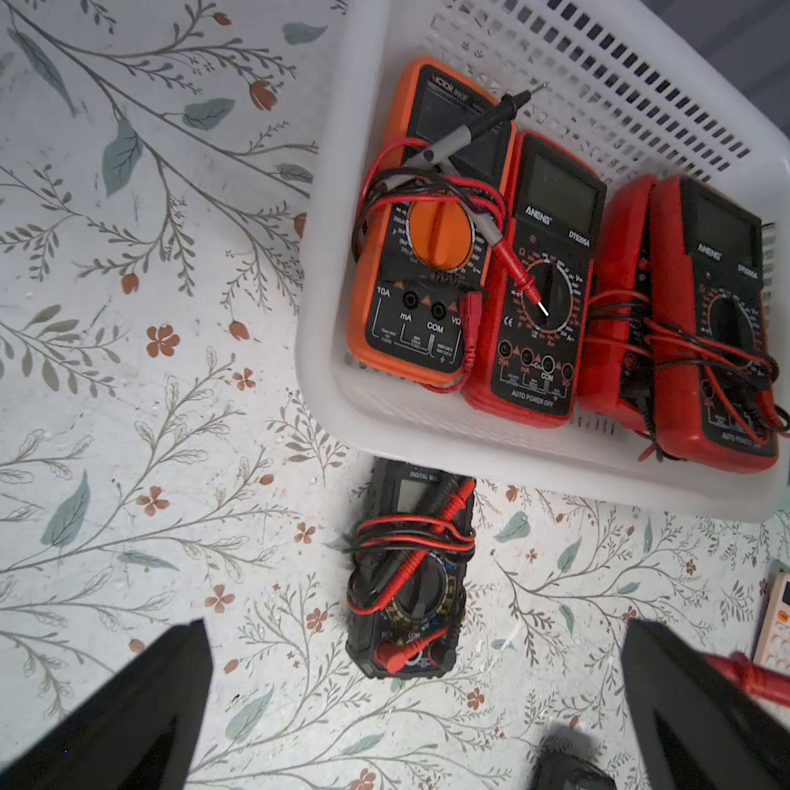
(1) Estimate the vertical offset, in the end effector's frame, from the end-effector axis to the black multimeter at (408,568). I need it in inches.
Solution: 4.2 in down
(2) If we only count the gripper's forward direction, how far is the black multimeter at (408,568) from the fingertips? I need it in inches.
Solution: 4.8 in
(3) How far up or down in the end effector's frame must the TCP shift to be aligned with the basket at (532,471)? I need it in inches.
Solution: 1.5 in down
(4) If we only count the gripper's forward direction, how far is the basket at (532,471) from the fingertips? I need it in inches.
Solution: 4.4 in
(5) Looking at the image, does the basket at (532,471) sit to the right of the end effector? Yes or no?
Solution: yes
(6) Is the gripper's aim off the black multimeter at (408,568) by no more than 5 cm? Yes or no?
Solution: no
